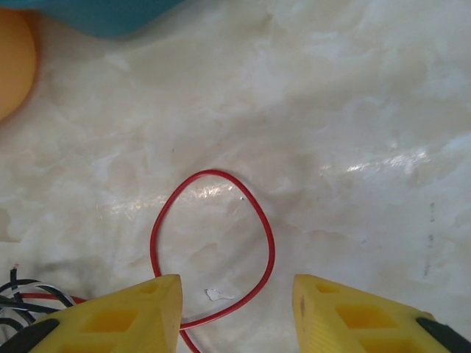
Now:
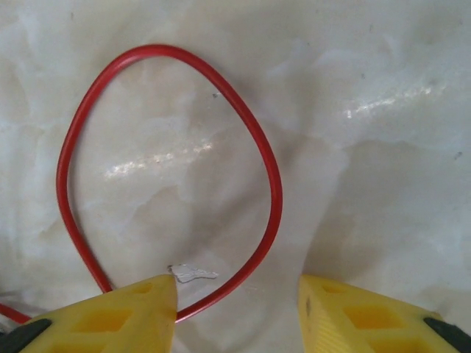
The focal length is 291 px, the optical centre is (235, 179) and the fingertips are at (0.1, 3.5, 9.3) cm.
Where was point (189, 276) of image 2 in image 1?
[216, 297]
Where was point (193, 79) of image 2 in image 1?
[232, 189]
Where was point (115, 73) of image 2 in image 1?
[191, 181]
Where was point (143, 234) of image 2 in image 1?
[193, 269]
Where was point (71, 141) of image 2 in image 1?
[163, 213]
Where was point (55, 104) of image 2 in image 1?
[155, 192]
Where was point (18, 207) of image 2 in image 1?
[119, 246]
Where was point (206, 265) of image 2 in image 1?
[227, 290]
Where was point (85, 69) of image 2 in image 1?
[176, 177]
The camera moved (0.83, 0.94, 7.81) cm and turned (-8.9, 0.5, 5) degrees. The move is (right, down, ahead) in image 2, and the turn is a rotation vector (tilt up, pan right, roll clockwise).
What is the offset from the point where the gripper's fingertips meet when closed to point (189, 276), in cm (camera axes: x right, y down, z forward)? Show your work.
In image 1: (216, 297)
Lens distortion: small
Without the rotation = (216, 297) rotated by (8.9, -0.5, -5) degrees = (222, 248)
Shift in x = 222 − 189 = 33 px
Pixels from centre = 222 − 235 = -13 px
Depth = (focal length × move right − pixels from centre × move ahead) ÷ shift = (291 × 0.83 − (-13) × 7.81) ÷ 33 = (241.53 − (-101.53)) ÷ 33 = 343.06 ÷ 33 = 10.4 cm
Right of the camera = (x − centre x) × depth ÷ focal length = (189 − 235) × 10.4 ÷ 291 = -1.6 cm
Down from the camera = (y − centre y) × depth ÷ focal length = (276 − 179) × 10.4 ÷ 291 = 3.5 cm
From the fingertips = (right, down, depth) − fingertips = (-1.6, 3.5, 10.4) − (0.1, 3.5, 9.3) = (-1.7, 0.0, 1.1) cm
Is that point where the fingertips would close? maybe
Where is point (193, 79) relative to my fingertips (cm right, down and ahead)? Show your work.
In image 1: (232, 189)
Lens distortion: small
Without the rotation = (232, 189) rotated by (8.9, -0.5, -5) degrees = (228, 144)
Shift in y = 144 − 79 = 65 px
Pixels from centre = 144 − 179 = -35 px
Depth = (focal length × move down − pixels from centre × move ahead) ÷ shift = (291 × 0.94 − (-35) × 7.81) ÷ 65 = (273.54 − (-273.35)) ÷ 65 = 546.89 ÷ 65 = 8.4 cm
Right of the camera = (x − centre x) × depth ÷ focal length = (193 − 235) × 8.4 ÷ 291 = -1.2 cm
Down from the camera = (y − centre y) × depth ÷ focal length = (79 − 179) × 8.4 ÷ 291 = -2.9 cm
From the fingertips = (right, down, depth) − fingertips = (-1.2, -2.9, 8.4) − (0.1, 3.5, 9.3) = (-1.3, -6.4, -0.9) cm
Is that point where the fingertips would close? no
